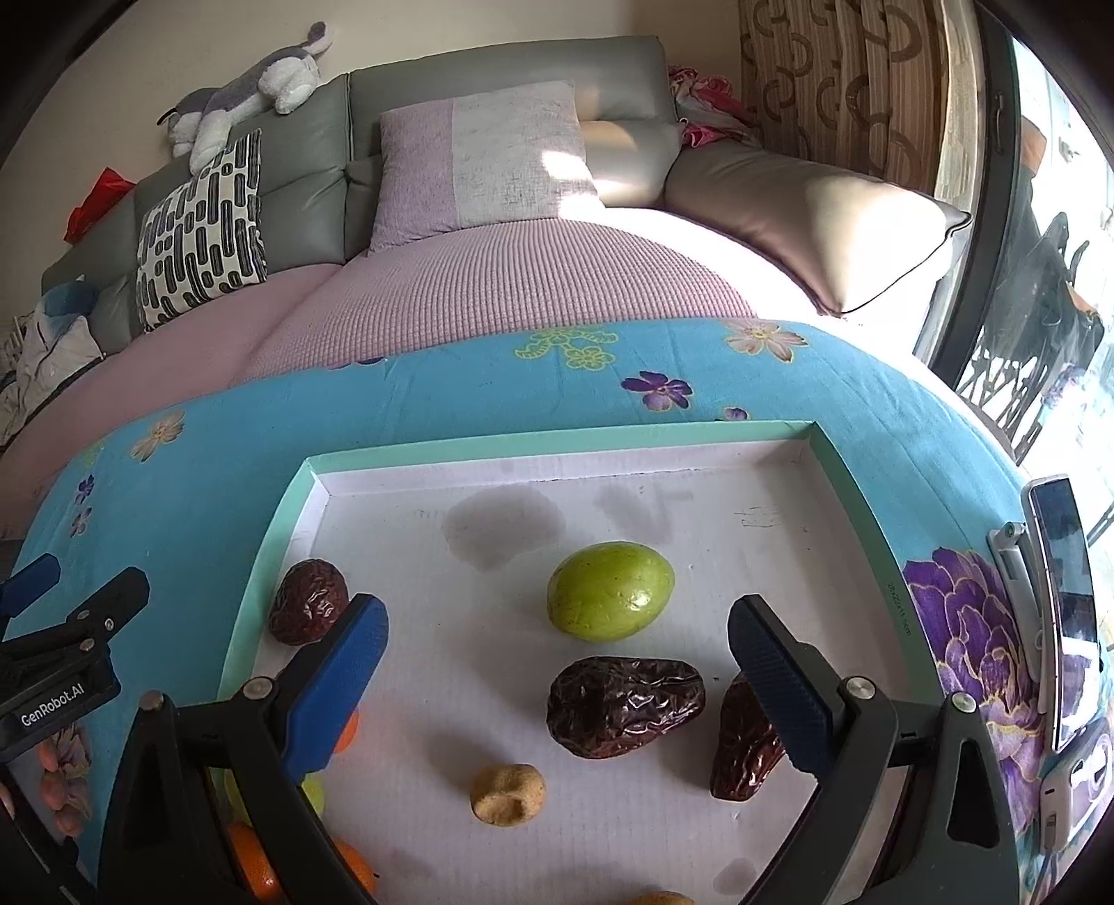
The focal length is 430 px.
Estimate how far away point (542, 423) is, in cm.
26.6
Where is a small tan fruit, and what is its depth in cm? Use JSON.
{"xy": [508, 796], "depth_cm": 10.9}
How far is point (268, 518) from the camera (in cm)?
23.0
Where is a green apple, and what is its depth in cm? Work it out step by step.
Pixel: (609, 589)
Endpoints: (547, 591), (671, 591)
Apparent span = 671 - 547 = 124 px
Real span ~ 4.7 cm
Distance = focal length * real span / apparent span = 430 * 4.7 / 124 = 16.3 cm
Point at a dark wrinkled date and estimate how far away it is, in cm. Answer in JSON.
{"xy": [609, 705], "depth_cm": 11.9}
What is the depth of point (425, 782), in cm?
12.9
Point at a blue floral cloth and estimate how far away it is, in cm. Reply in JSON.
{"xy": [214, 463], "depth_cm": 27.0}
